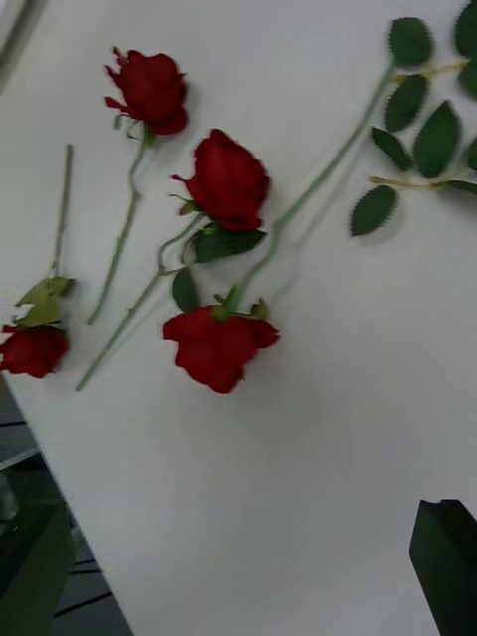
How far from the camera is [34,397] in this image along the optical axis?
1.699 ft

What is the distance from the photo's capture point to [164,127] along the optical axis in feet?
1.345

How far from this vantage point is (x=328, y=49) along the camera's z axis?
344 millimetres

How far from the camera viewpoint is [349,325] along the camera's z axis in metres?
0.315

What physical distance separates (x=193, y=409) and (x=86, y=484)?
0.181m

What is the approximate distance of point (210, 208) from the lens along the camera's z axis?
33.0 centimetres

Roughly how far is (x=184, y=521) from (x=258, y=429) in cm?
12.6

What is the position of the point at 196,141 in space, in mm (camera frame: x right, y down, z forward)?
(-39, -189, 412)

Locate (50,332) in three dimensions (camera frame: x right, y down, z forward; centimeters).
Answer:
(-22.0, 1.6, 46.7)

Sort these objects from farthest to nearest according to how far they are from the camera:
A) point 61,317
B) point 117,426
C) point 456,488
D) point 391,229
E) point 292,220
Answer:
point 61,317, point 117,426, point 292,220, point 391,229, point 456,488

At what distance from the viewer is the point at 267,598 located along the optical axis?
33.1 centimetres

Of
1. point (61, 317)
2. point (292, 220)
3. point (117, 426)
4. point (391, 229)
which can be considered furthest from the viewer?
point (61, 317)

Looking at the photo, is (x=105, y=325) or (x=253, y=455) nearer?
(x=253, y=455)

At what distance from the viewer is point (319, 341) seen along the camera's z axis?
0.326 m

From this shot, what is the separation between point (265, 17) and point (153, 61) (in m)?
0.119

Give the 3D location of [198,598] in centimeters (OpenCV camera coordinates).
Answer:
(-3.3, 26.4, 36.5)

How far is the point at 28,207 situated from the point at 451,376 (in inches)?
22.67

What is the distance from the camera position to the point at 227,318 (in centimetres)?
30.8

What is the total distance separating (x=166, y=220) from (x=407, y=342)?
27.3 centimetres

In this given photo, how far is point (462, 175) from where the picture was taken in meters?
0.280

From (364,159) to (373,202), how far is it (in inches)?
1.84

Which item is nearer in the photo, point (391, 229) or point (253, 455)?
point (391, 229)

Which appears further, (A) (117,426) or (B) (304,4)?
(A) (117,426)
